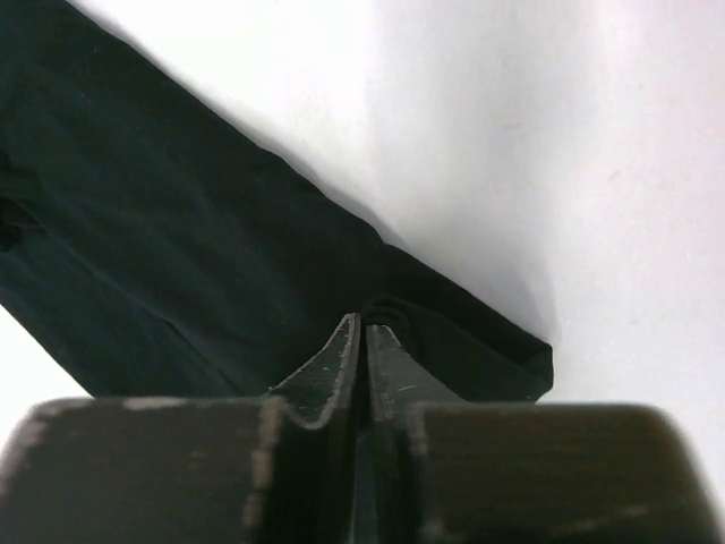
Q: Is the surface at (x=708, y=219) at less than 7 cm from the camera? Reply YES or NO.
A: NO
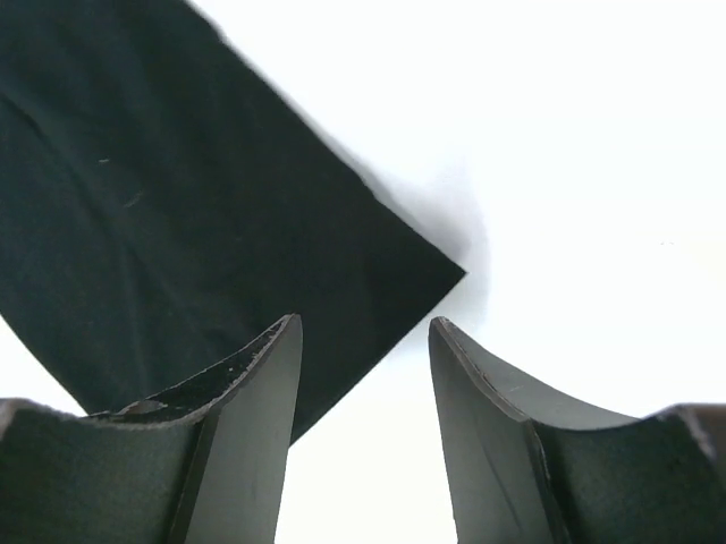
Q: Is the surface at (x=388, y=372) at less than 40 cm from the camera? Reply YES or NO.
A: YES
